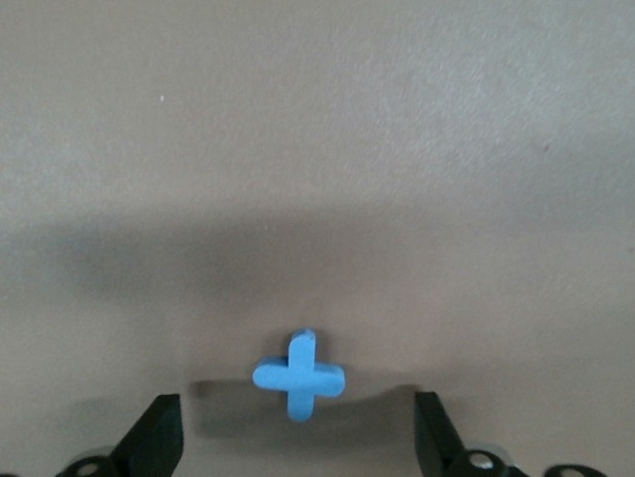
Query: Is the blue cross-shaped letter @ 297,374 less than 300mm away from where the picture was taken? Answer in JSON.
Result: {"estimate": true}
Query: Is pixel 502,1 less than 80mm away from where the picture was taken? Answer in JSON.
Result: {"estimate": false}
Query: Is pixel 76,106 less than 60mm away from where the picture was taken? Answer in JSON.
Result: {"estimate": false}
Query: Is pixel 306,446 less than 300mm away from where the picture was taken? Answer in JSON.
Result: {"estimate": true}
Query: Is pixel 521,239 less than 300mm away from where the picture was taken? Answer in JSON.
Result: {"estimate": true}
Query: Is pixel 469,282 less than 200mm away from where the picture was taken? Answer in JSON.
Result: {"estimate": true}
